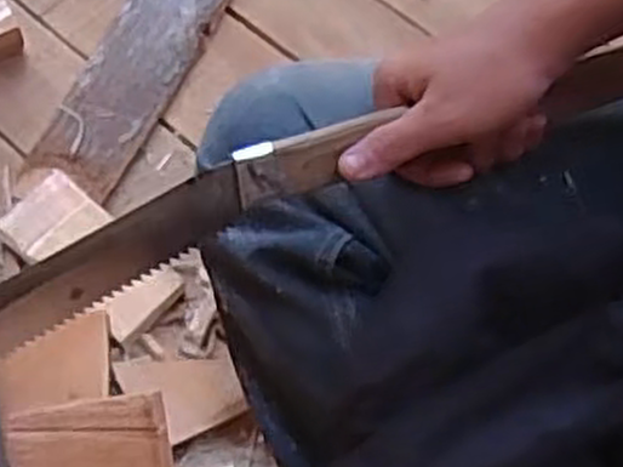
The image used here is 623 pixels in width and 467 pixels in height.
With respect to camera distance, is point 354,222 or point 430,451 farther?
point 354,222

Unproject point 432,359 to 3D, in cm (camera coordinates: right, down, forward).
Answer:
(5.4, 5.7, 43.1)

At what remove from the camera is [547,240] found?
44.6 cm

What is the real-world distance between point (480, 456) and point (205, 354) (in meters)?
0.26

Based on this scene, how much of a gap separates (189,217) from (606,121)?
22.9 centimetres

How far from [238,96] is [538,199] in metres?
0.17

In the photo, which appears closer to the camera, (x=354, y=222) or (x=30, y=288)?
(x=30, y=288)

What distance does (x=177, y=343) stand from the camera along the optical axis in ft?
2.12

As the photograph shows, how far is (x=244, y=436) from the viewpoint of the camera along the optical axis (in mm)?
615

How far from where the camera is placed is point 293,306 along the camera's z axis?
0.48m

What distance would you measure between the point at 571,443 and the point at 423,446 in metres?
0.07

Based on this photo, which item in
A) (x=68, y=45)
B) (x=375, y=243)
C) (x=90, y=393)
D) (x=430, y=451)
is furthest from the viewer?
(x=68, y=45)

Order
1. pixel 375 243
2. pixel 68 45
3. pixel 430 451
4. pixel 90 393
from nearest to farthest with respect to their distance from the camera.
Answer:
pixel 430 451
pixel 375 243
pixel 90 393
pixel 68 45

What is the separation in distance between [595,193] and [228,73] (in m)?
0.37

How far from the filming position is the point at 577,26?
423mm

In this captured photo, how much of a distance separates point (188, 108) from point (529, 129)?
0.34 meters

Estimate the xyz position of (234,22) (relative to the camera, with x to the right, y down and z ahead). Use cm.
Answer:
(-6.2, -17.1, 78.0)

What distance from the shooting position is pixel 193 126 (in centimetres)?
73.9

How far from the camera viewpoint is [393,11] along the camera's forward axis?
77.8 cm

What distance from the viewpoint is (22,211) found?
26.76 inches

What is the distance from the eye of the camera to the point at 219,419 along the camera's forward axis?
61.2 cm

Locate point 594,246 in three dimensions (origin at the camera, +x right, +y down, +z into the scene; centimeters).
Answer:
(13.3, 0.6, 44.5)
